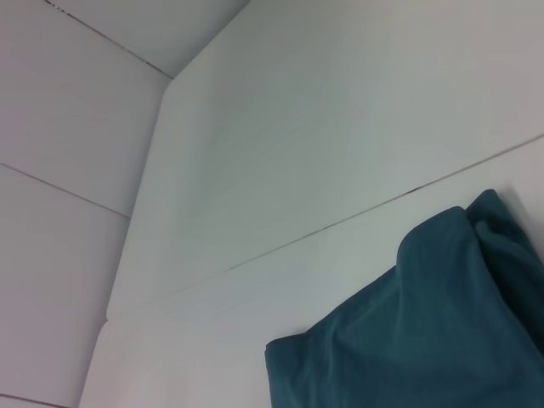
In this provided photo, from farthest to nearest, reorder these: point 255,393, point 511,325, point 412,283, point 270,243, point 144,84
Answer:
1. point 144,84
2. point 270,243
3. point 255,393
4. point 412,283
5. point 511,325

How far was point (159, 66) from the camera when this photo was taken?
1249mm

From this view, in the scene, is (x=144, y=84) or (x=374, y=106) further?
(x=144, y=84)

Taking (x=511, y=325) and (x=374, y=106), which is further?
(x=374, y=106)

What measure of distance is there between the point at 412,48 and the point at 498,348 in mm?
345

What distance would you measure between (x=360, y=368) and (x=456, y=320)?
9.8 cm

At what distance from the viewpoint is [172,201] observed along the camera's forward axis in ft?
3.08

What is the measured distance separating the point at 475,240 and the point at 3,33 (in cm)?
101.5

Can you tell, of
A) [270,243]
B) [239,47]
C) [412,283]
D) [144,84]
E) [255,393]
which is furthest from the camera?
[144,84]

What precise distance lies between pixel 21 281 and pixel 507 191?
32.67 inches

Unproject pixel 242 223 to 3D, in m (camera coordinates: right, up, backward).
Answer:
(-0.047, -0.023, -0.703)

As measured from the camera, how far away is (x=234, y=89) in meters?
0.92

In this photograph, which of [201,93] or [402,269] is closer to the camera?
[402,269]

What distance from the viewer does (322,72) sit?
69.7 cm

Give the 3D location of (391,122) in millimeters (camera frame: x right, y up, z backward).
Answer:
(120, 88, -540)

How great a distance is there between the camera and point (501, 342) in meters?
0.35

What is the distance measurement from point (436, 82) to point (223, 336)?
1.234ft

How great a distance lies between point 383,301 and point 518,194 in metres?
0.14

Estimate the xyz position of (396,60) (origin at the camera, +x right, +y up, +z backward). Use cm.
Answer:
(13.3, 16.3, -57.7)

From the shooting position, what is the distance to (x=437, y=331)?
394 millimetres

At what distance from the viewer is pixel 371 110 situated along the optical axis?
0.58 meters

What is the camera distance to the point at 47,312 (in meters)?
0.93

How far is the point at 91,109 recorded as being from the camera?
43.86 inches
